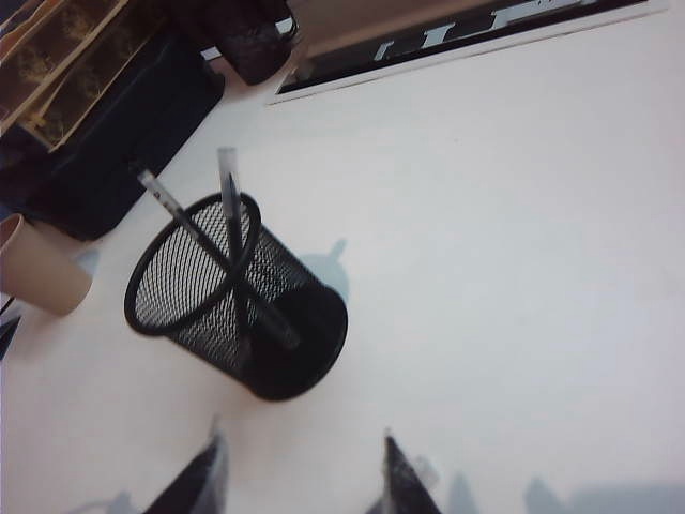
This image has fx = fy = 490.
gripper advance to level with the pen container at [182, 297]	7 in
required lateral move for the pen container	left
